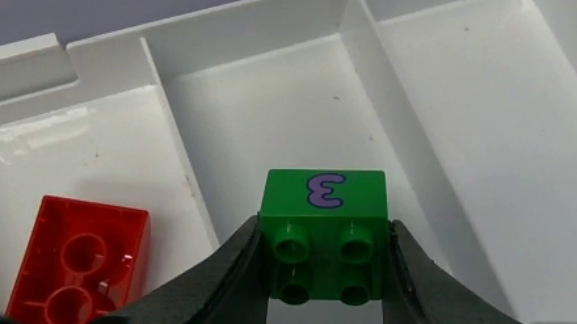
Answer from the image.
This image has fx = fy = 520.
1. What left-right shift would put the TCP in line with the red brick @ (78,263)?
Left 7.7 centimetres
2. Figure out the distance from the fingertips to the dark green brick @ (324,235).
2.0 centimetres
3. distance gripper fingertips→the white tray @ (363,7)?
9.2 centimetres
